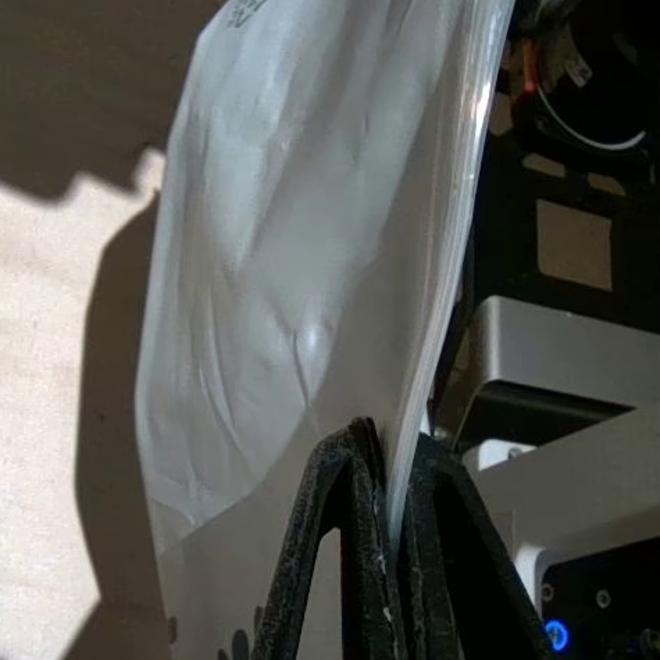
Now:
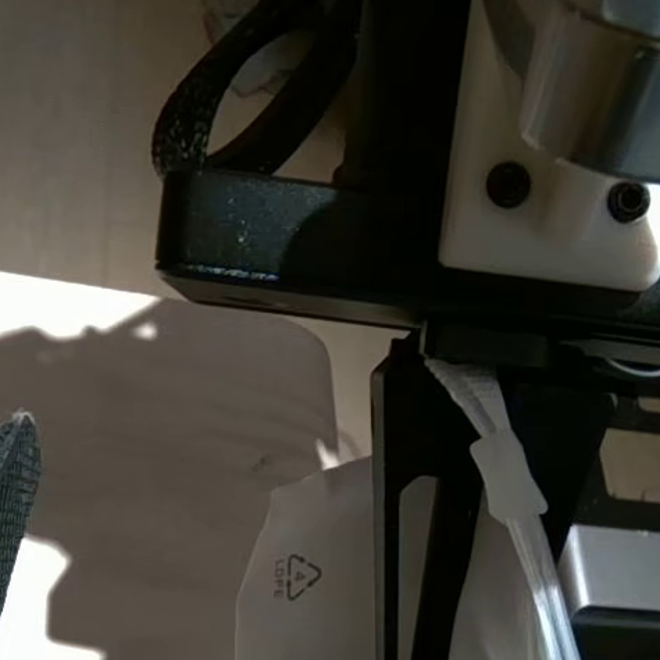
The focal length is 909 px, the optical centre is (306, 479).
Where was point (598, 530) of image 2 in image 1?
[520, 304]
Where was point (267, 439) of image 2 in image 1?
[149, 120]
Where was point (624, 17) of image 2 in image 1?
out of view
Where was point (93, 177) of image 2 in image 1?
out of view
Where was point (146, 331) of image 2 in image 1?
out of view
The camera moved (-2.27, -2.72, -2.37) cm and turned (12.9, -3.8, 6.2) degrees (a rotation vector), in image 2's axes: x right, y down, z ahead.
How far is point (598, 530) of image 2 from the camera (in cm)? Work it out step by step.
In image 1: (520, 304)
Lens distortion: small
Without the rotation = (520, 304) rotated by (-12.9, 3.8, -6.2) degrees = (571, 484)
Parallax in y = 484 - 530 = -46 px
Pixels from centre = 484 - 479 = 5 px
Depth = (focal length · move down - pixels from centre · move ahead) / parallax = (909 · (-2.72) - 5 · (-2.37)) / (-46) = (-2472.48 - (-11.85)) / (-46) = -2460.63 / (-46) = 53.5 cm
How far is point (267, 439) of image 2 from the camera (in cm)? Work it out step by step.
In image 1: (149, 120)
Lens distortion: small
Without the rotation = (149, 120) rotated by (-12.9, 3.8, -6.2) degrees = (193, 357)
Parallax in y = 357 - 439 = -82 px
Pixels from centre = 357 - 479 = -122 px
Depth = (focal length · move down - pixels from centre · move ahead) / parallax = (909 · (-2.72) - (-122) · (-2.37)) / (-82) = (-2472.48 - 289.14) / (-82) = -2761.62 / (-82) = 33.7 cm
